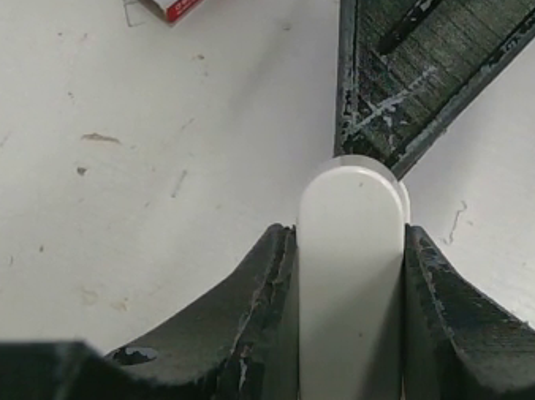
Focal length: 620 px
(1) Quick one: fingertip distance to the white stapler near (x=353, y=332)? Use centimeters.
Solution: 2.8 centimeters
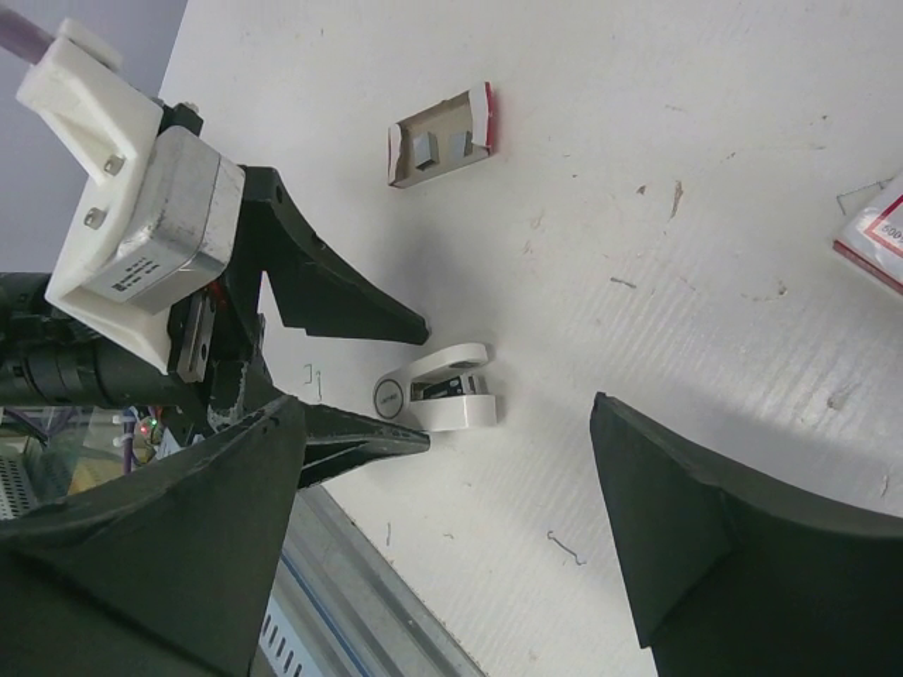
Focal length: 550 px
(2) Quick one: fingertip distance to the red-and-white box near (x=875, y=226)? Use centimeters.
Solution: 14.8 centimeters
